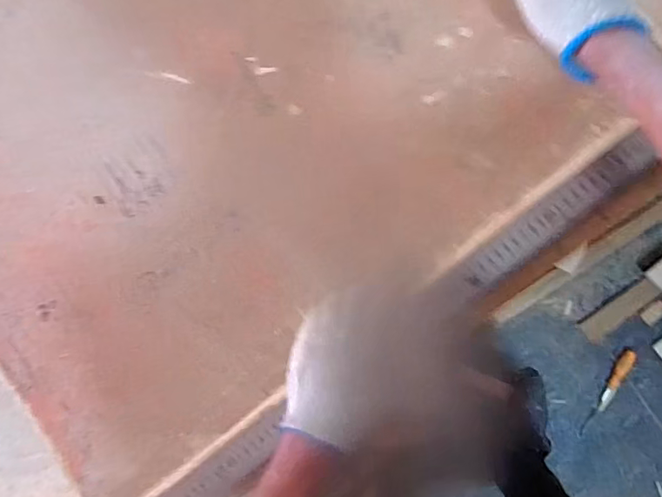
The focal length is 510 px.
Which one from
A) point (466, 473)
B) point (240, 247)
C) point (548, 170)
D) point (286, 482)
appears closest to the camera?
point (286, 482)

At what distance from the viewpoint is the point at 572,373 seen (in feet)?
4.107

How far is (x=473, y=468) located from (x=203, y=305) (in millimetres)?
911

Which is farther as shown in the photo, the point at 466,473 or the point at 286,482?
the point at 466,473

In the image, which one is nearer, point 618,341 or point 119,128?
point 119,128

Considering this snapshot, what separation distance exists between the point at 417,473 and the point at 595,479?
17.32 inches

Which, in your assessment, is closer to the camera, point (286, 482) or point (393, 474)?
point (286, 482)

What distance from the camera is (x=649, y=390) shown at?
3.916ft

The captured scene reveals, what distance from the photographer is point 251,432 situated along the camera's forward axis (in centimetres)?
52.2

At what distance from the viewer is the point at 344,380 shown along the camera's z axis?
475mm

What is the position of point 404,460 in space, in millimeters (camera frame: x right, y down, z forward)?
(189, 545, 1293)

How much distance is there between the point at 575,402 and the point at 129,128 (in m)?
1.178

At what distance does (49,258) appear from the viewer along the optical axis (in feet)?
2.065

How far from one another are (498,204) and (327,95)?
8.77 inches

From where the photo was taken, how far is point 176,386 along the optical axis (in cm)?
59.2

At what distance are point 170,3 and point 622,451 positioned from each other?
1.333 m

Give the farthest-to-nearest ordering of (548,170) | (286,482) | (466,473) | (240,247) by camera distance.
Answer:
(466,473), (240,247), (548,170), (286,482)

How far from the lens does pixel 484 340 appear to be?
1.301m

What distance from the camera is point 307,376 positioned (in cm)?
48.3

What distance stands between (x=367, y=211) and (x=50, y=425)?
0.444m

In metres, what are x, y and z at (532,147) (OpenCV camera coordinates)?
(0.217, -0.108, 0.536)

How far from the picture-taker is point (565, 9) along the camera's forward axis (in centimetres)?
39.2

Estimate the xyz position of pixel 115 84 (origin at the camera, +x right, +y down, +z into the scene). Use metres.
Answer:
(-0.244, -0.186, 0.613)
